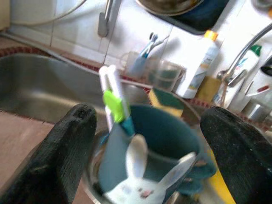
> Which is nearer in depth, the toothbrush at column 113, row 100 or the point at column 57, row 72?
The toothbrush at column 113, row 100.
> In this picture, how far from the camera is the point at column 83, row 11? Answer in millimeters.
535mm.
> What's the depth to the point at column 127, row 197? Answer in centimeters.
14.8cm.
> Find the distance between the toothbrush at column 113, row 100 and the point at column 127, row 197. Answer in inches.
3.4in.
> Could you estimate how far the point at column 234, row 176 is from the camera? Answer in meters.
0.073m.
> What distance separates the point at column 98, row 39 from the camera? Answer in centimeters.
57.4cm.
